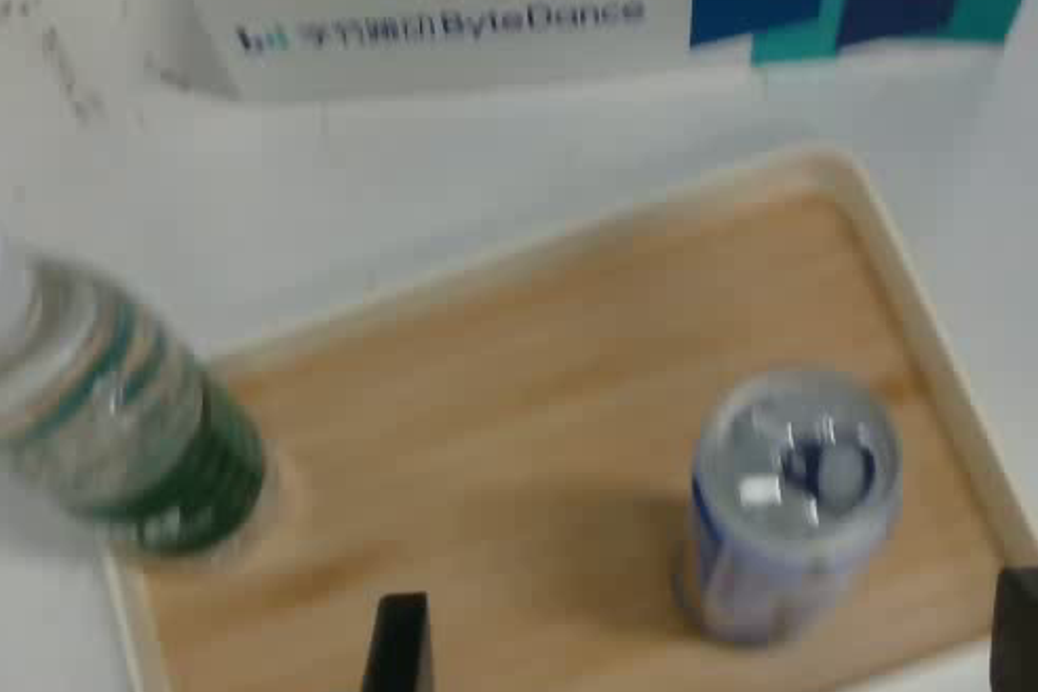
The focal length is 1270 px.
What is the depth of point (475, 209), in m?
0.487
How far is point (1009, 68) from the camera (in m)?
0.477
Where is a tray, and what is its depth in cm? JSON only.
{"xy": [520, 454], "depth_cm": 44.9}
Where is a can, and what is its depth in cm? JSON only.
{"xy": [783, 503], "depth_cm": 31.6}
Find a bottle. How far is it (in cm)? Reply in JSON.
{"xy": [87, 401], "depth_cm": 33.1}
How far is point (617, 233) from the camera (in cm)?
47.1
